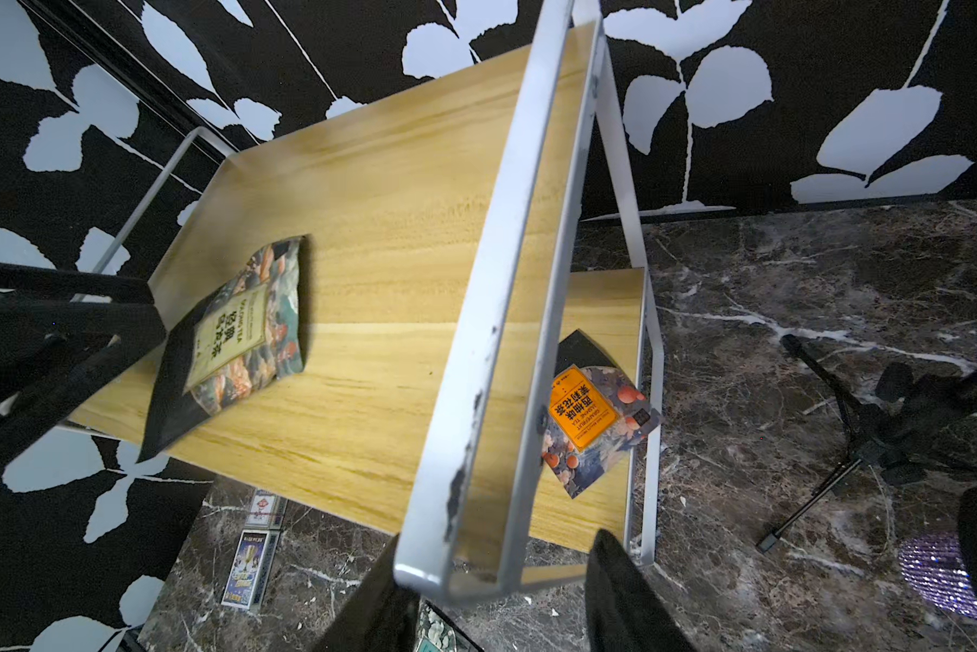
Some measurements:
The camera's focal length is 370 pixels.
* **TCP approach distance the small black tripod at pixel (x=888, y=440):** 13.5 centimeters
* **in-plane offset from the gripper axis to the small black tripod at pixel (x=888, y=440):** right by 26.9 centimeters, down by 8.5 centimeters
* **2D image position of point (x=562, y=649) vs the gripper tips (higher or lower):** lower
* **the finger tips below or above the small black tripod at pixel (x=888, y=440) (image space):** below
